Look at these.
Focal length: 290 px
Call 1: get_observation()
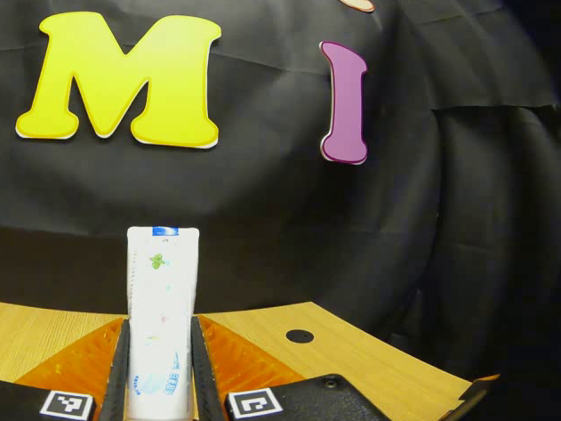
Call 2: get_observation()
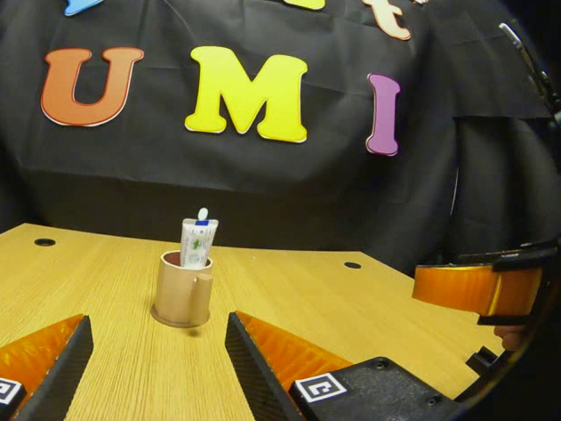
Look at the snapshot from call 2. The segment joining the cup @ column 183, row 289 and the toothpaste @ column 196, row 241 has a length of 78 millimeters.
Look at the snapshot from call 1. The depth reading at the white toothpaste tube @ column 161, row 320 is 105 millimeters.
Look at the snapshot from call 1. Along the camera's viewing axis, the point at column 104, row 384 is 63 millimeters out.
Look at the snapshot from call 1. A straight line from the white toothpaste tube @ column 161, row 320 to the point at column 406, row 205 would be 734 millimeters long.
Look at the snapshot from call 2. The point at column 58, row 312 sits 266 millimeters from the camera.
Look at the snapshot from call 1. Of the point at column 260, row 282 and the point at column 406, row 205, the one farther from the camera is the point at column 406, row 205.
